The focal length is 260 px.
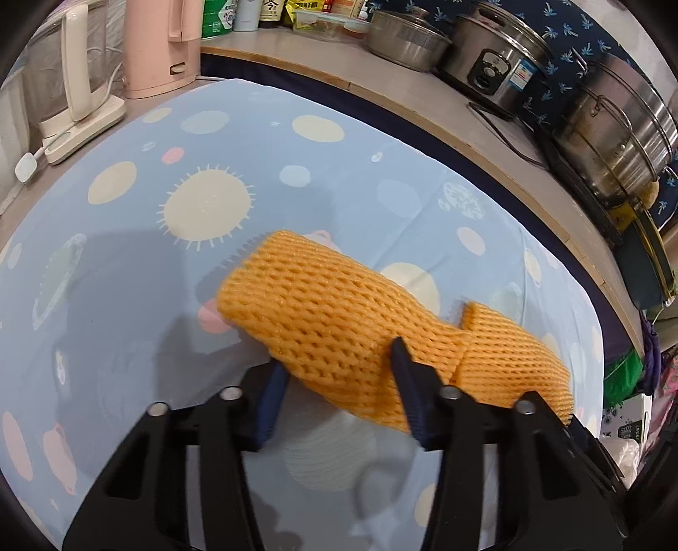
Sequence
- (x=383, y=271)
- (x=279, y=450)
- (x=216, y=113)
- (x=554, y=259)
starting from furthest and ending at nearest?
(x=554, y=259) → (x=216, y=113) → (x=383, y=271) → (x=279, y=450)

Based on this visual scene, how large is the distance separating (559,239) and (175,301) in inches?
16.10

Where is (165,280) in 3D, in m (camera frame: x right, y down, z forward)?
(-0.094, 0.003, 0.118)

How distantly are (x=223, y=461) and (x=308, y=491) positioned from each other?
0.232 feet

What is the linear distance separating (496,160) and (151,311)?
372 mm

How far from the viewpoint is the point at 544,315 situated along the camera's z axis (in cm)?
18.5

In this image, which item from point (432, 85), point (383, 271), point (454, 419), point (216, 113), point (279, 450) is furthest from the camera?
point (432, 85)

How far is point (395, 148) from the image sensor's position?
238 millimetres

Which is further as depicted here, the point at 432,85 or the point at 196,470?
the point at 432,85

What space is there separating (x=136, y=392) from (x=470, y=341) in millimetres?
180

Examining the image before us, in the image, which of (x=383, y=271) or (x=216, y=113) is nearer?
(x=383, y=271)

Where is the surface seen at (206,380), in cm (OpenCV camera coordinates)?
(-6.2, 4.9, 10.3)

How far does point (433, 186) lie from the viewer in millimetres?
222

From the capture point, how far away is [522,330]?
0.147 m

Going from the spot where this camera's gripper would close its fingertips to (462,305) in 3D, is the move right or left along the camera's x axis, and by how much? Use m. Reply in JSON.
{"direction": "right", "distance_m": 0.084}

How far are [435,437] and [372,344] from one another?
0.174ft

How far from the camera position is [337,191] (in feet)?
0.603

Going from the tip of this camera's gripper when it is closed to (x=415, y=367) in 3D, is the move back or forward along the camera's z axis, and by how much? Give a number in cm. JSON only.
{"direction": "back", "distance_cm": 3.9}

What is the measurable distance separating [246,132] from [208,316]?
0.544 ft

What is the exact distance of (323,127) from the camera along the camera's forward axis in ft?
0.739

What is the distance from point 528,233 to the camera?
0.245 metres

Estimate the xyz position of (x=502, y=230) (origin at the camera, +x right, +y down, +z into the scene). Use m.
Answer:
(0.163, -0.044, 0.222)

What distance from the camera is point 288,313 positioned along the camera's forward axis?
0.110m

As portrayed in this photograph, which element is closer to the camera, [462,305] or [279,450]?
[279,450]

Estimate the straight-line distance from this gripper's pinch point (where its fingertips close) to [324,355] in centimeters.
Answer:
2.6

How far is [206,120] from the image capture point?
190 millimetres

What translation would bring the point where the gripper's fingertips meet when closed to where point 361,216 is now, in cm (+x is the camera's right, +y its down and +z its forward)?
(1.5, -7.5, 4.7)
